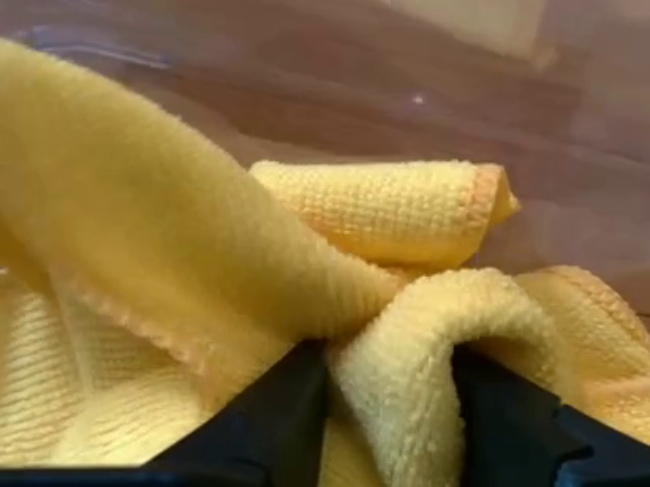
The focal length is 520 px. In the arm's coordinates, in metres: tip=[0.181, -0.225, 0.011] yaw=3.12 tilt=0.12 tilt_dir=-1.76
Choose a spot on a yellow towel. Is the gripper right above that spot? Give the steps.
Yellow towel: at (399, 359)
Where the gripper would land: (385, 360)
Offset right in the image ≈ -0.001 m
Offset up in the image ≈ 0.010 m
Image right, in the arm's axes = (cos(yaw), sin(yaw)) = (cos(3.12), sin(3.12)) = (-1.000, 0.022)
Image up, in the arm's axes = (-sin(yaw), cos(yaw)) = (-0.022, -1.000)
Move = offset right × image right + offset up × image up = -0.001 × (-1.000, 0.022) + 0.010 × (-0.022, -1.000) = (0.001, -0.010) m
Target = tip + move = (0.181, -0.225) + (0.001, -0.010) = (0.182, -0.235) m
Length of the move = √(0.001² + (-0.010)²) = 0.010 m
Lined up (within 0.02 m)? 0.010 < 0.02, so yes
